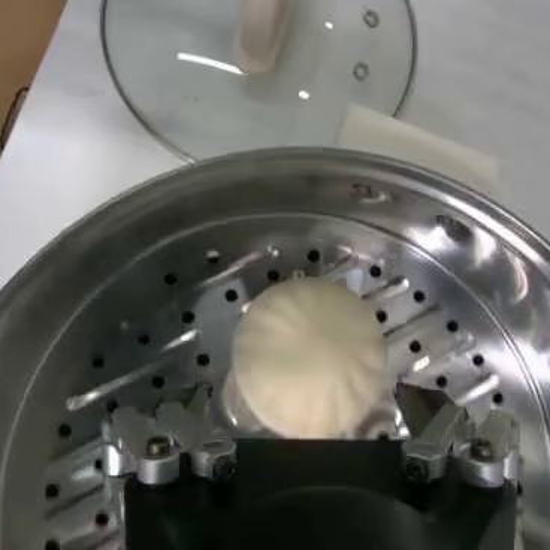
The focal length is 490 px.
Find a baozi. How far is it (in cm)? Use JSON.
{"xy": [305, 357], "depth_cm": 21.2}
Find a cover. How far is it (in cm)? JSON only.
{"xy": [260, 60], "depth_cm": 40.5}
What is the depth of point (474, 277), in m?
0.246
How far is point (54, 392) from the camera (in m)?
0.240
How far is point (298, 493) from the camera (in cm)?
13.9
